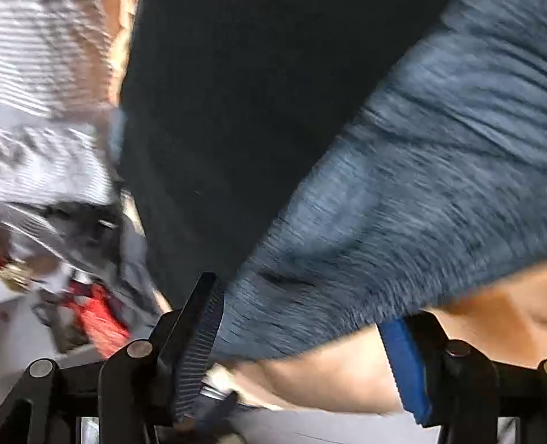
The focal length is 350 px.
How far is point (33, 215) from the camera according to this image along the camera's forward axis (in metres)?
0.779

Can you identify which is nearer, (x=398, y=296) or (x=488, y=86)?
(x=488, y=86)

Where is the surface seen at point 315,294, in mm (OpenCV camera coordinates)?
(14, 26, 122)

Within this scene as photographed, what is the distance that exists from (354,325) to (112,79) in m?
0.519

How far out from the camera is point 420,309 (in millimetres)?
89

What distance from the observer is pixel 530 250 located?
2.35 inches

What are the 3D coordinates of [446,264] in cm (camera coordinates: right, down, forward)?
(4.1, 1.1, 7.7)

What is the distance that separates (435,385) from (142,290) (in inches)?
29.78

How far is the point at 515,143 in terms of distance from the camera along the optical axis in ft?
0.174

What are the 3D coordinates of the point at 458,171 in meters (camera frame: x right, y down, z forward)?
(0.038, -0.010, 0.064)

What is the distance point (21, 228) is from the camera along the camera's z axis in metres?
0.881

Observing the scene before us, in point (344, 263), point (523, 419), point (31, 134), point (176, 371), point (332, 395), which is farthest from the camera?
point (31, 134)

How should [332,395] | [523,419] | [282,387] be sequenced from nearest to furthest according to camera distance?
[523,419] < [332,395] < [282,387]

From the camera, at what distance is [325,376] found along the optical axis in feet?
0.664

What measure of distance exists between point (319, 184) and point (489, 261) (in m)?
0.049

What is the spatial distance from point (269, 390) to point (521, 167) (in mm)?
309

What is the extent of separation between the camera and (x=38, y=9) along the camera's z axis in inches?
12.65

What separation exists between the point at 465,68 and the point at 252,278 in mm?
115

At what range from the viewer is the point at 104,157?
1.953 ft

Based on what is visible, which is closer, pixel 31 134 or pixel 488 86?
pixel 488 86

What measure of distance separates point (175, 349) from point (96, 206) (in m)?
0.808

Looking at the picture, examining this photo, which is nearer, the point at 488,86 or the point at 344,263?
the point at 488,86

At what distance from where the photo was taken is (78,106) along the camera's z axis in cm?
48.7
